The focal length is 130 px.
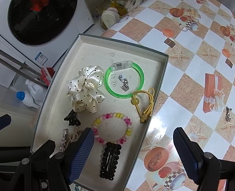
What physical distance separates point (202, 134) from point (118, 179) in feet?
0.628

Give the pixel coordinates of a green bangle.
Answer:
(124, 82)

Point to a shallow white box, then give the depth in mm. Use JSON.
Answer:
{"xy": [57, 100], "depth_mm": 269}

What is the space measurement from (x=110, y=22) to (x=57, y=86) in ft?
2.499

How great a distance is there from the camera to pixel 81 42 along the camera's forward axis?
11.51 inches

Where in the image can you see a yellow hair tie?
[144,103]

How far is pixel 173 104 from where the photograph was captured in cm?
23.6

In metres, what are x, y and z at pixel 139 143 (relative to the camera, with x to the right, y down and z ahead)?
(0.037, 0.087, 0.217)

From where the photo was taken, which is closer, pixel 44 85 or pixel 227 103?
pixel 227 103

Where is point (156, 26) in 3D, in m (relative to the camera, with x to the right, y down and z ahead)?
(0.097, -0.182, 0.288)

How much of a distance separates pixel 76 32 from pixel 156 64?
90.7 centimetres

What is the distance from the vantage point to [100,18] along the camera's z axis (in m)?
1.062

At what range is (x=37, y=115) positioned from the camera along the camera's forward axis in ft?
0.915

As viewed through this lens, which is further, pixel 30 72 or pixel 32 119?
pixel 30 72

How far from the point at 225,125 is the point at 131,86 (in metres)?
0.232

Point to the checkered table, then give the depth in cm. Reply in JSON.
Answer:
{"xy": [199, 71], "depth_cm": 24.5}

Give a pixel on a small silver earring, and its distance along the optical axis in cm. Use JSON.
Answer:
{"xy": [228, 114], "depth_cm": 20.5}

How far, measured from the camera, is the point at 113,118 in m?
0.240

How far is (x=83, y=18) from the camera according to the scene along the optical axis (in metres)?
0.879

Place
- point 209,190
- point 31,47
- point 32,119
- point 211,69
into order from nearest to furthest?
1. point 209,190
2. point 211,69
3. point 32,119
4. point 31,47

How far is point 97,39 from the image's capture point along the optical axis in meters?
0.268

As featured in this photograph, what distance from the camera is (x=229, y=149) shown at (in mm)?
185

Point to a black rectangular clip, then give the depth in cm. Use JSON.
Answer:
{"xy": [110, 160], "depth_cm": 20.9}
